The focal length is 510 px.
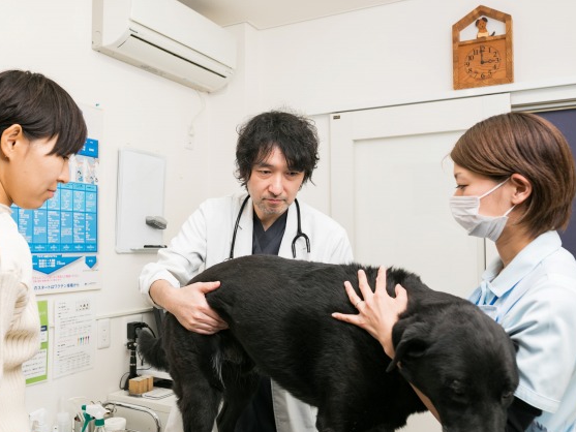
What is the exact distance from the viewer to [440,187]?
306cm

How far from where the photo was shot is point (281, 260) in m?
1.30

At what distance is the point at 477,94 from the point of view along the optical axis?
2950 millimetres

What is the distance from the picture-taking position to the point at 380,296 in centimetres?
107

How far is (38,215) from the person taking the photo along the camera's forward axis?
89.9 inches

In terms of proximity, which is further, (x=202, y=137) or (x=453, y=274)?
(x=202, y=137)

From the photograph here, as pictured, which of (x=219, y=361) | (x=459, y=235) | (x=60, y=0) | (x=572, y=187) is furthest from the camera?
(x=459, y=235)

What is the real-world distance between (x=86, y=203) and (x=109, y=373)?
3.04 feet

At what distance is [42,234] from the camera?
7.56 feet

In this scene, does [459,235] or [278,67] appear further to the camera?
[278,67]

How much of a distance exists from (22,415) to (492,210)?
3.40 ft

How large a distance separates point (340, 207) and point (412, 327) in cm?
234

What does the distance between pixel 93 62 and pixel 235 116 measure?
1105 millimetres

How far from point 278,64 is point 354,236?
1.34 meters

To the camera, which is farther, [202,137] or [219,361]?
[202,137]

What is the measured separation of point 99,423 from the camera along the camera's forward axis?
7.16 feet

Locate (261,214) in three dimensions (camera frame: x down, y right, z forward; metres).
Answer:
(0.00, -0.10, 1.78)

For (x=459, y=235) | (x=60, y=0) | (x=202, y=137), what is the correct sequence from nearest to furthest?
1. (x=60, y=0)
2. (x=459, y=235)
3. (x=202, y=137)

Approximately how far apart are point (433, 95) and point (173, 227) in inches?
69.8

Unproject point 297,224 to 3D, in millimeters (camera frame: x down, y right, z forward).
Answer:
(31, 31, 1788)

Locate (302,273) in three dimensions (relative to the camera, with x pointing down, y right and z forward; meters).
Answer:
(0.14, 0.03, 1.24)

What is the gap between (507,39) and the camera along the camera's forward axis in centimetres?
291

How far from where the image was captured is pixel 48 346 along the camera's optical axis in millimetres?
2329
